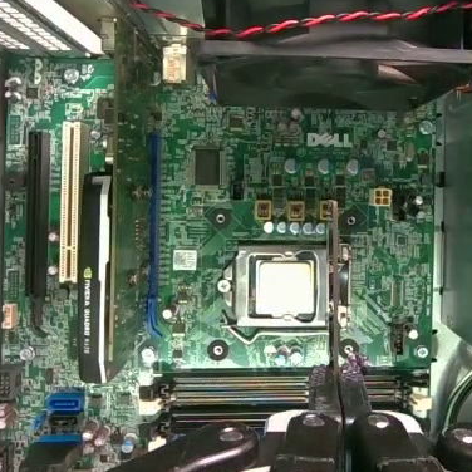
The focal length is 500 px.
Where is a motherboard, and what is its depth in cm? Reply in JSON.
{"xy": [171, 266], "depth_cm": 28.3}
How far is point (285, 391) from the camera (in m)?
0.287
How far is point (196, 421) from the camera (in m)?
0.278
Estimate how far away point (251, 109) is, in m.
0.287
